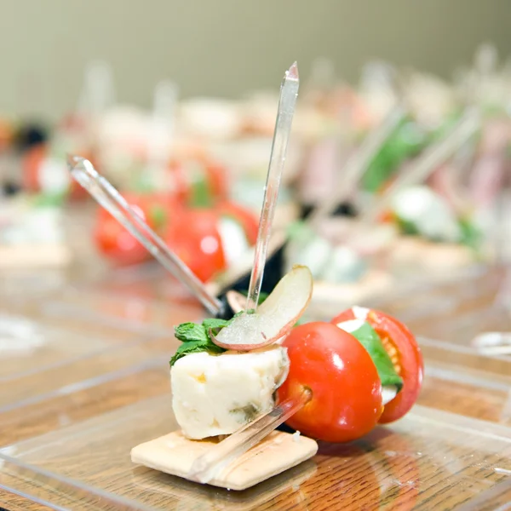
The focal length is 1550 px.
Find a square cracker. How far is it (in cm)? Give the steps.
Pixel: (238, 470)
Edges: (131, 456), (312, 456)
Size in pixels = 312 - 131 = 181 px
Physical size ~ 4.3 cm
Distance from the camera = focal length * physical size / size in pixels = 1550 * 4.3 / 181 = 36.8 cm
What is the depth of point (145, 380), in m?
0.480
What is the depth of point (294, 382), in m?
0.381
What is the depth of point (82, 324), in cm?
56.4
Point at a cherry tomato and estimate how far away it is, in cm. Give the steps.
Pixel: (331, 383)
Edges: (307, 323), (353, 439)
Size in pixels = sqrt((353 - 307)**2 + (439 - 323)**2) = 125 px
Physical size ~ 3.1 cm
Distance from the camera = focal length * physical size / size in pixels = 1550 * 3.1 / 125 = 38.4 cm
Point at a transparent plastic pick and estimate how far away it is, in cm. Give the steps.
Pixel: (273, 176)
Edges: (249, 307), (295, 62)
Size in pixels = sqrt((295 - 249)**2 + (307 - 62)**2) = 249 px
Physical size ~ 6.0 cm
Distance from the camera = focal length * physical size / size in pixels = 1550 * 6.0 / 249 = 37.3 cm
